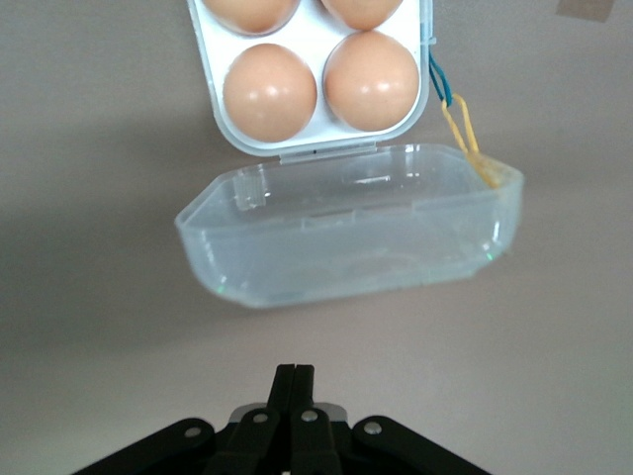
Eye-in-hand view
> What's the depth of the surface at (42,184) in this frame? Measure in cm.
The surface at (42,184) sits about 22.1 centimeters away.
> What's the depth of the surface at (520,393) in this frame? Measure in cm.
The surface at (520,393) sits about 32.8 centimeters away.
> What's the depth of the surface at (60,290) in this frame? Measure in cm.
The surface at (60,290) sits about 25.2 centimeters away.
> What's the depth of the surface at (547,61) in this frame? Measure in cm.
The surface at (547,61) sits about 21.2 centimeters away.
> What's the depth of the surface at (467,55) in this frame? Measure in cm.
The surface at (467,55) sits about 20.7 centimeters away.
